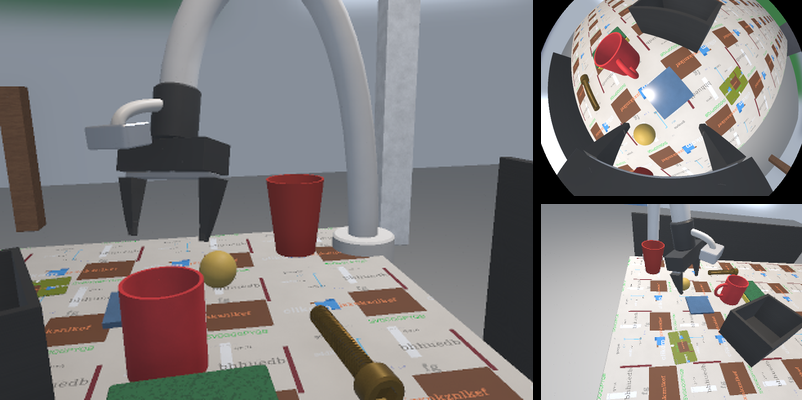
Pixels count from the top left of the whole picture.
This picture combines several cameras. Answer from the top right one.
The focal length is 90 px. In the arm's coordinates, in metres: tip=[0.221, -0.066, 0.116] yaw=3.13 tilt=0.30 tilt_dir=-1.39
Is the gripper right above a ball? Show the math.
Ball: at (644, 134)
Spot straight below the gripper: (667, 116)
Error right in the picture ~ -0.037 m
Error up in the picture ~ -0.025 m
Picture right, in the arm's axes = (cos(yaw), sin(yaw)) = (cos(3.13), sin(3.13)) = (-1.000, 0.012)
Picture up, in the arm's axes = (-sin(yaw), cos(yaw)) = (-0.012, -1.000)
Move = error right * picture right + error up * picture up = -0.037 * (-1.000, 0.012) + (-0.025) * (-0.012, -1.000) = (0.037, 0.025) m
Goal = tip + move = (0.221, -0.066) + (0.037, 0.025) = (0.258, -0.041) m
Length of the move = sqrt(0.037**2 + 0.025**2) = 0.045 m
Lined up (within 0.02 m)? 0.045 >= 0.02, so no
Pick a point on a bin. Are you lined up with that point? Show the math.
Bin: at (676, 21)
Spot straight below the gripper: (667, 116)
Error right in the picture ~ 0.020 m
Error up in the picture ~ 0.156 m
Picture right, in the arm's axes = (cos(yaw), sin(yaw)) = (cos(3.13), sin(3.13)) = (-1.000, 0.012)
Picture up, in the arm's axes = (-sin(yaw), cos(yaw)) = (-0.012, -1.000)
Move = error right * picture right + error up * picture up = 0.020 * (-1.000, 0.012) + 0.156 * (-0.012, -1.000) = (-0.022, -0.156) m
Goal = tip + move = (0.221, -0.066) + (-0.022, -0.156) = (0.199, -0.222) m
Length of the move = sqrt((-0.022)**2 + (-0.156)**2) = 0.158 m
Lined up (within 0.02 m)? 0.158 >= 0.02, so no
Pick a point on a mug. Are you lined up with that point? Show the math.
Mug: at (621, 53)
Spot straight below the gripper: (667, 116)
Error right in the picture ~ -0.066 m
Error up in the picture ~ 0.106 m
Picture right, in the arm's axes = (cos(yaw), sin(yaw)) = (cos(3.13), sin(3.13)) = (-1.000, 0.012)
Picture up, in the arm's axes = (-sin(yaw), cos(yaw)) = (-0.012, -1.000)
Move = error right * picture right + error up * picture up = -0.066 * (-1.000, 0.012) + 0.106 * (-0.012, -1.000) = (0.065, -0.107) m
Goal = tip + move = (0.221, -0.066) + (0.065, -0.107) = (0.286, -0.173) m
Length of the move = sqrt(0.065**2 + (-0.107)**2) = 0.125 m
Lined up (within 0.02 m)? 0.125 >= 0.02, so no
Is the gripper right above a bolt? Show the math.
Bolt: at (589, 92)
Spot straight below the gripper: (667, 116)
Error right in the picture ~ -0.220 m
Error up in the picture ~ 0.053 m
Picture right, in the arm's axes = (cos(yaw), sin(yaw)) = (cos(3.13), sin(3.13)) = (-1.000, 0.012)
Picture up, in the arm's axes = (-sin(yaw), cos(yaw)) = (-0.012, -1.000)
Move = error right * picture right + error up * picture up = -0.220 * (-1.000, 0.012) + 0.053 * (-0.012, -1.000) = (0.219, -0.056) m
Goal = tip + move = (0.221, -0.066) + (0.219, -0.056) = (0.440, -0.122) m
Length of the move = sqrt(0.219**2 + (-0.056)**2) = 0.226 m
Lined up (within 0.02 m)? 0.226 >= 0.02, so no
